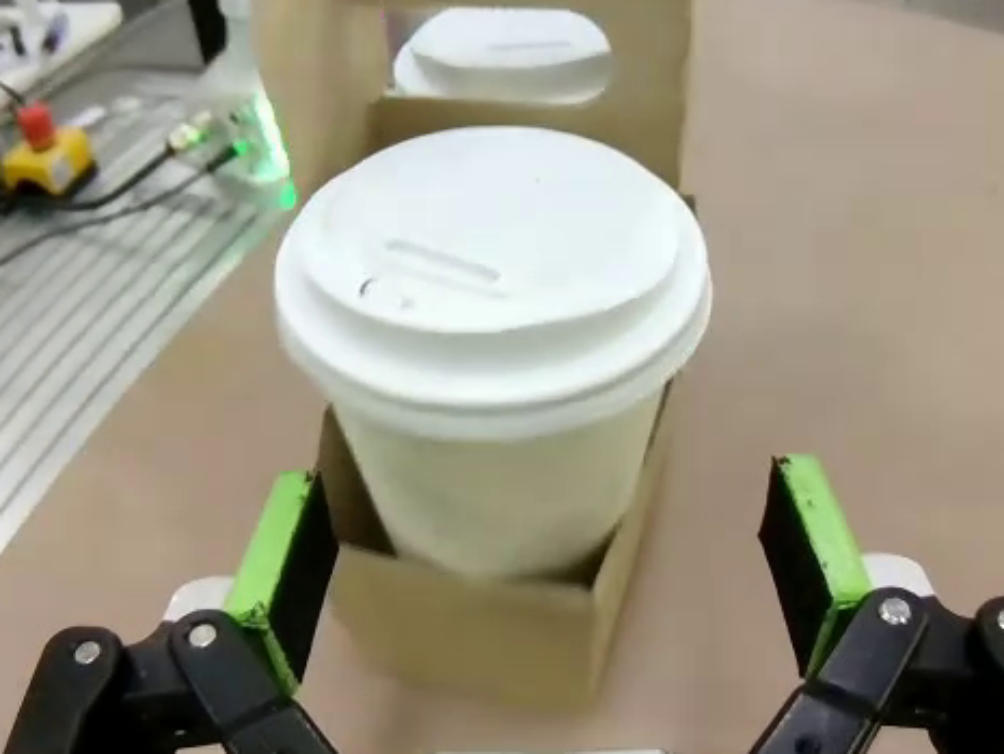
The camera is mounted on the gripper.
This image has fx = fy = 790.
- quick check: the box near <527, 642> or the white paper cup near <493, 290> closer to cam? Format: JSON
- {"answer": "white paper cup"}
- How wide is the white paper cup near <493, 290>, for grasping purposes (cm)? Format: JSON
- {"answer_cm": 8.2}
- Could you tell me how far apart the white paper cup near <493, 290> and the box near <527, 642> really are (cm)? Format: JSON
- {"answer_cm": 11.9}
